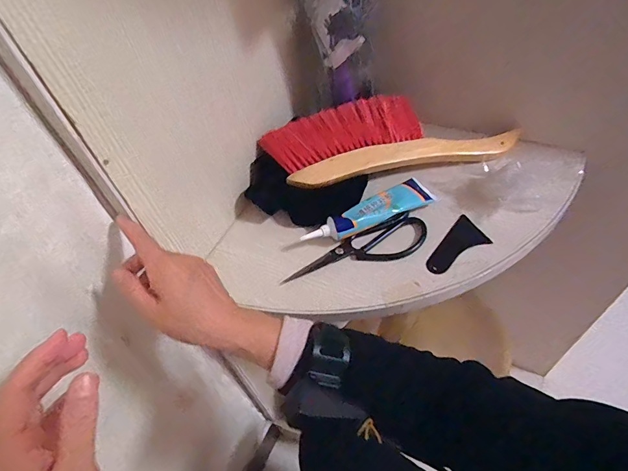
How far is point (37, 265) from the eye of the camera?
34.2cm

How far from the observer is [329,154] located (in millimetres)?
535

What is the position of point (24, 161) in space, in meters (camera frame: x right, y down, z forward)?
(-0.220, -0.057, 0.312)

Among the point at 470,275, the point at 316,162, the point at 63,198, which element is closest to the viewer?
the point at 63,198

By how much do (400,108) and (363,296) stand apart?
27.1 centimetres

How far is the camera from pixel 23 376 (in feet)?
0.81

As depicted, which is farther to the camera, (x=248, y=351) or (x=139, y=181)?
(x=139, y=181)

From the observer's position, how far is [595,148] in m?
0.51

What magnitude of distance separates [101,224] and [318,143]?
11.13 inches

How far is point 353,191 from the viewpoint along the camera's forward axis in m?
0.54

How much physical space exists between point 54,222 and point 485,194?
48.3 cm

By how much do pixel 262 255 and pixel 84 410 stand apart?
28.7 cm

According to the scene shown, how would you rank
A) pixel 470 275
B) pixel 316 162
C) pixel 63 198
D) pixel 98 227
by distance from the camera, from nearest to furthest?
pixel 63 198 < pixel 98 227 < pixel 470 275 < pixel 316 162

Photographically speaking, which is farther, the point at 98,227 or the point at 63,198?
the point at 98,227

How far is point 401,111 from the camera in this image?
53.9 centimetres

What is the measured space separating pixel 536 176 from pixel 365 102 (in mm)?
247

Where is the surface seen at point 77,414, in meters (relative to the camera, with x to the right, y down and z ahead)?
(-0.143, 0.109, 0.246)

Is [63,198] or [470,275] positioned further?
[470,275]

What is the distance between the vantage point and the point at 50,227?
344 mm

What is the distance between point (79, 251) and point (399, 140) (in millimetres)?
408

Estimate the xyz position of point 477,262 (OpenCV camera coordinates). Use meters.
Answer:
(0.197, 0.032, 0.459)

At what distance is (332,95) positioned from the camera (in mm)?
572

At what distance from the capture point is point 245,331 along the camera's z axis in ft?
1.15
